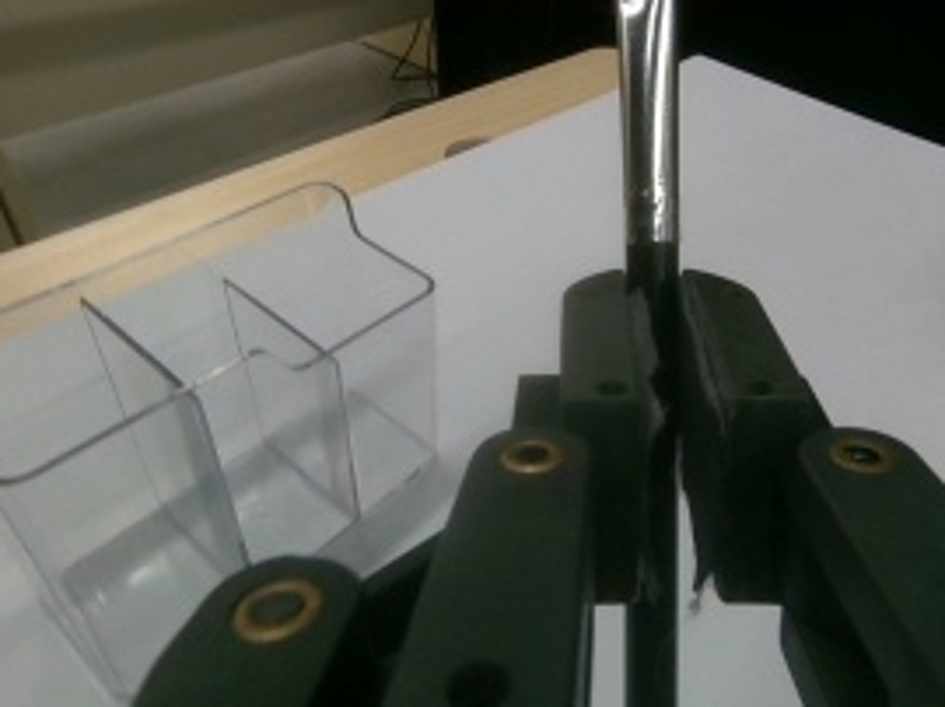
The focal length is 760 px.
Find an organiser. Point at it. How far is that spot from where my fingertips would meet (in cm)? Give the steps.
Where the fingertips would meet: at (651, 330), depth ≈ 11.2 cm
Organiser: at (180, 411), depth ≈ 18.2 cm
Forward = object depth − fingertip depth = 18.2 − 11.2 = 7.0 cm
Right of the fingertips ≈ -10.7 cm
Down from the fingertips ≈ 2.4 cm
Straight-line distance = √(forward² + right² + down²) = √(7.0² + (-10.7)² + 2.4²) = 13.0 cm
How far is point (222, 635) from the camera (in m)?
0.053
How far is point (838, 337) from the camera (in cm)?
38.3
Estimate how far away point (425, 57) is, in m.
2.198
